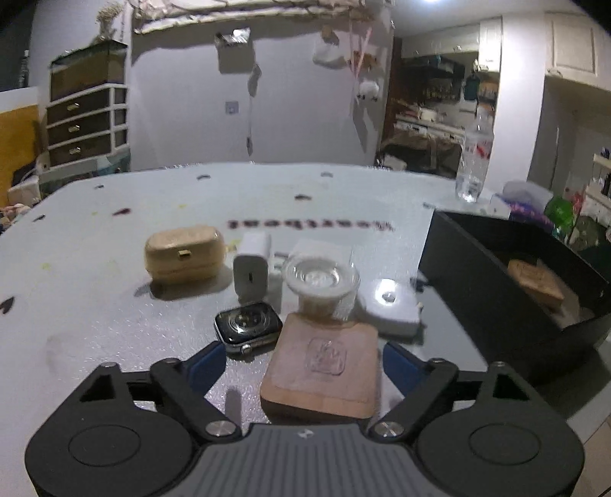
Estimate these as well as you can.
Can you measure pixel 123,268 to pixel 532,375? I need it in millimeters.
365 millimeters
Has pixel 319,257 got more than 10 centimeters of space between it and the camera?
yep
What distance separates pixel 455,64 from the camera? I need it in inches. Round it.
78 inches
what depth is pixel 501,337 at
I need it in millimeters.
168 millimeters
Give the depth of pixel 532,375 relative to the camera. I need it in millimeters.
140 millimeters
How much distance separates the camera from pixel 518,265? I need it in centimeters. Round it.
27 centimeters
